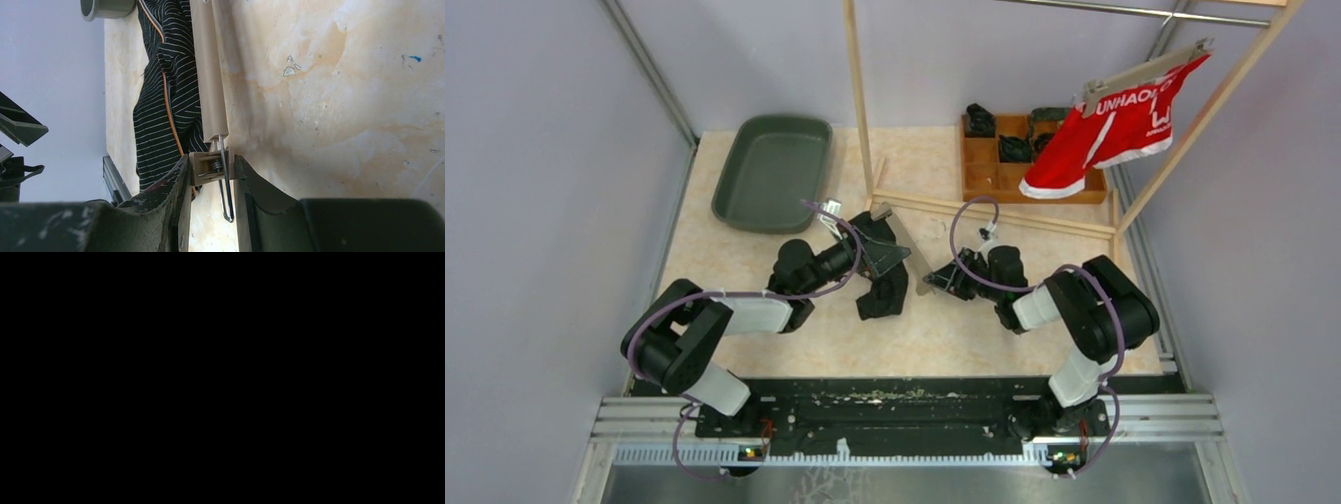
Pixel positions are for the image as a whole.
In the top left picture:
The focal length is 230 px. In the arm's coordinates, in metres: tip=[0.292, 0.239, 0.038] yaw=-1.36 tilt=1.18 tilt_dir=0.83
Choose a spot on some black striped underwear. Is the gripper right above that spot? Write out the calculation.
Black striped underwear: at (163, 105)
Going straight down, the gripper lands at: (248, 155)
Offset right in the picture: about -0.067 m
Offset up in the picture: about 0.039 m
Picture right, in the arm's axes = (cos(yaw), sin(yaw)) = (cos(-1.36), sin(-1.36)) = (0.209, -0.978)
Picture up, in the arm's axes = (-sin(yaw), cos(yaw)) = (0.978, 0.209)
Move = offset right * picture right + offset up * picture up = -0.067 * (0.209, -0.978) + 0.039 * (0.978, 0.209) = (0.024, 0.074) m
Target = tip + move = (0.292, 0.239) + (0.024, 0.074) = (0.316, 0.313) m
Length of the move = sqrt(0.024^2 + 0.074^2) = 0.078 m
Lined up (within 0.02 m)? 0.078 >= 0.02, so no
